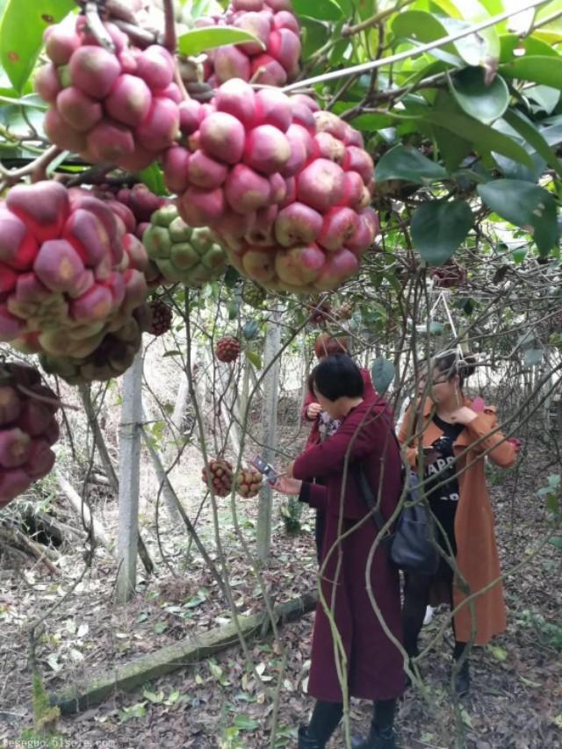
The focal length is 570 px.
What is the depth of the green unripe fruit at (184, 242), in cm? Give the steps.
Opposite edges: (156, 210), (208, 282)
Physical size ≈ 7.1 cm
Apparent size = sqrt((208 - 156)^2 + (282 - 210)^2) = 89 px
Distance from the camera = focal length * physical size / apparent size = 570 * 7.1 / 89 = 45.5 cm
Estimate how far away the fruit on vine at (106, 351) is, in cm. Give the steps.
Opposite edges: (42, 368), (149, 317)
Physical size ≈ 9.3 cm
Apparent size = sqrt((149 - 42)^2 + (368 - 317)^2) = 119 px
Distance from the camera = focal length * physical size / apparent size = 570 * 9.3 / 119 = 44.5 cm
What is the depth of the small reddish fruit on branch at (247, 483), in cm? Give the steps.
Opposite edges: (249, 467), (249, 498)
Physical size ≈ 11.9 cm
Apparent size = 498 - 467 = 31 px
Distance from the camera = focal length * physical size / apparent size = 570 * 11.9 / 31 = 218.8 cm
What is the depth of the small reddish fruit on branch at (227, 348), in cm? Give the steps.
Opposite edges: (227, 336), (227, 363)
Physical size ≈ 10.4 cm
Apparent size = 363 - 336 = 27 px
Distance from the camera = focal length * physical size / apparent size = 570 * 10.4 / 27 = 219.6 cm
